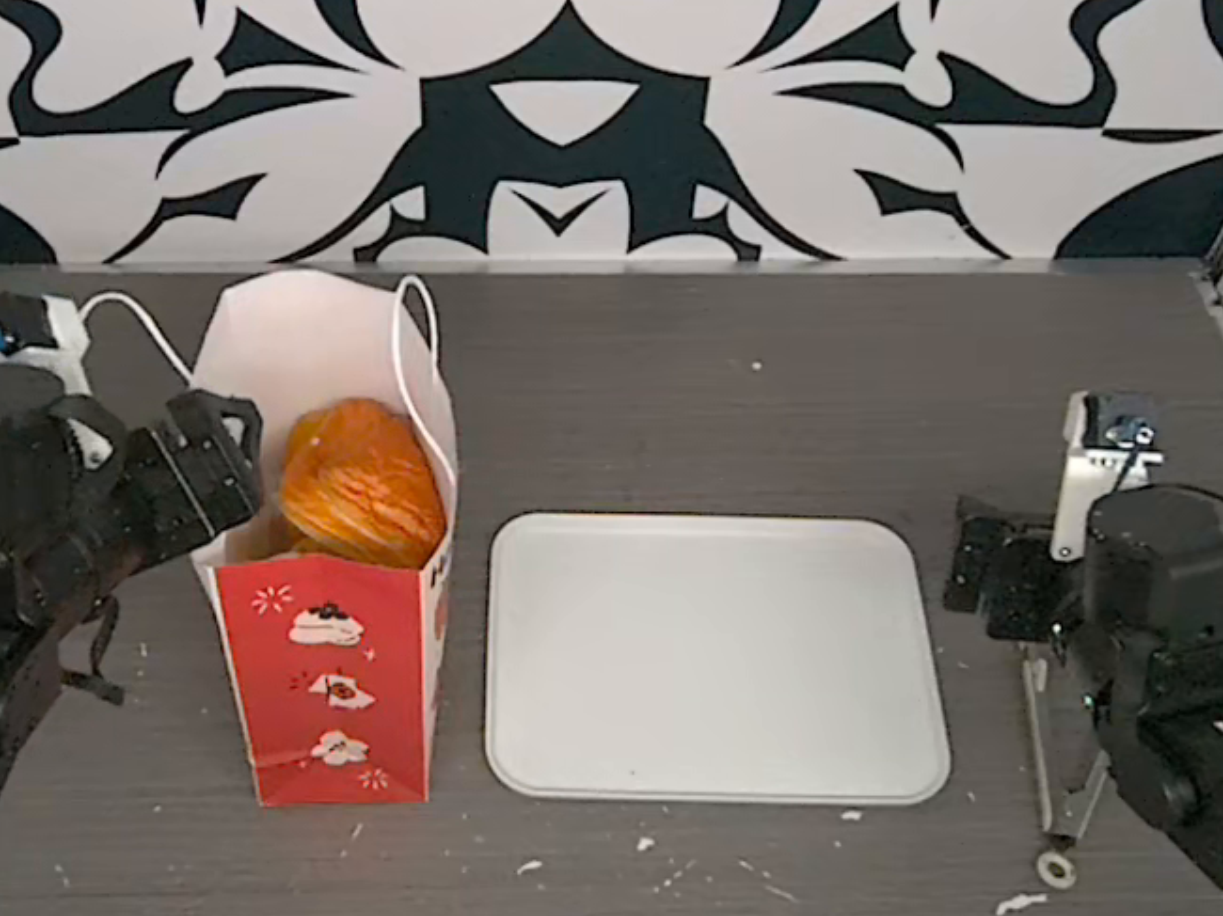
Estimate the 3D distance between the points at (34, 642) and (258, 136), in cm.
69.1
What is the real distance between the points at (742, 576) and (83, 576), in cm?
54.6
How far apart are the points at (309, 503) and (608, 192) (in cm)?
47.7
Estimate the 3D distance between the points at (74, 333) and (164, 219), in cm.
55.8
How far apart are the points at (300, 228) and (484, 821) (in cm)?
56.0
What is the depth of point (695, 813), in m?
0.92
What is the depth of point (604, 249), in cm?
125.8
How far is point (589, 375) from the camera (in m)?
1.25
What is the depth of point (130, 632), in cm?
67.8
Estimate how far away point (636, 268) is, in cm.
128.0
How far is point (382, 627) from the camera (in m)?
0.77
